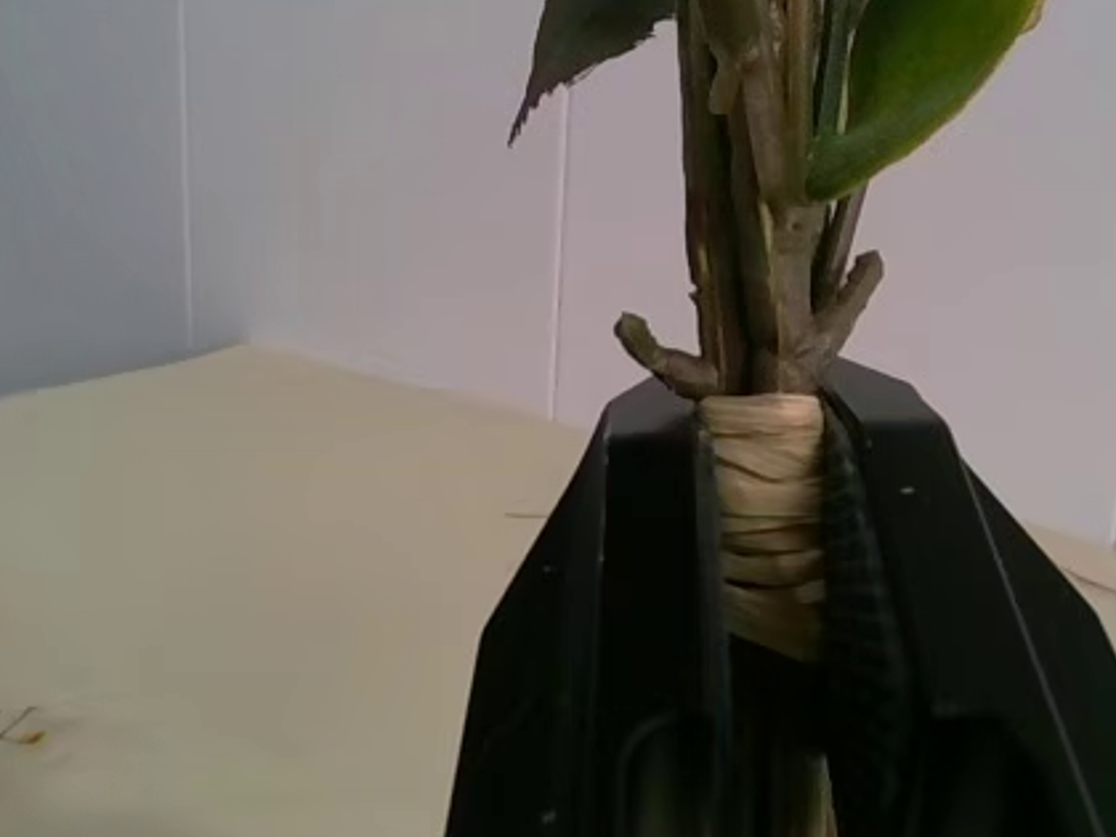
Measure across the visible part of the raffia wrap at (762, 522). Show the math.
Real size: about 1.9 cm
Edges: (761, 394), (764, 644)
Size in pixels = sqrt((764 - 761)^2 + (644 - 394)^2) = 250 px
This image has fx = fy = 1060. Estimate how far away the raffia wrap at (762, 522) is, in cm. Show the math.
Distance = focal length * real size / size in pixels = 1060 * 1.9 / 250 = 8.1 cm
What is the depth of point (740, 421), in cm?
8.2
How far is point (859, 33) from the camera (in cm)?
7.9
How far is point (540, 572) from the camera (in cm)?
6.8
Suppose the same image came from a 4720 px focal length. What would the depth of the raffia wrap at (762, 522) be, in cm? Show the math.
Distance = focal length * real size / size in pixels = 4720 * 1.9 / 250 = 35.9 cm
